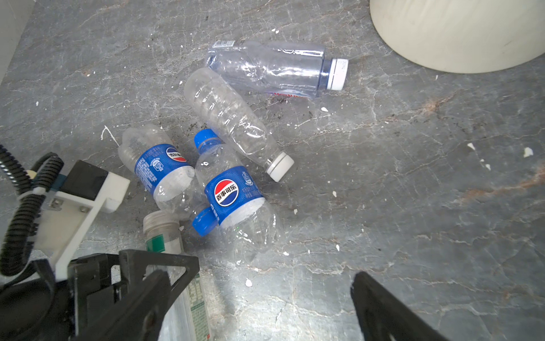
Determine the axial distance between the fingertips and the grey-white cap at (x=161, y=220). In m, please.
About 0.118 metres.

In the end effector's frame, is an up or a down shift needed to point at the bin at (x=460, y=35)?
In the tool frame, the vertical direction toward the bin at (x=460, y=35) is up.

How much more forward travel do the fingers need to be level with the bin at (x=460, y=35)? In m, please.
Approx. 0.163 metres.

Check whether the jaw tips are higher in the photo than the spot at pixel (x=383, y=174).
No.

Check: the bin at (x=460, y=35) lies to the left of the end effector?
no

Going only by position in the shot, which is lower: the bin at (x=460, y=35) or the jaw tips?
The jaw tips are lower in the shot.

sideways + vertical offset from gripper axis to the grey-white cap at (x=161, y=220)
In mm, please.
You'd move 116 millimetres to the left and 64 millimetres down.

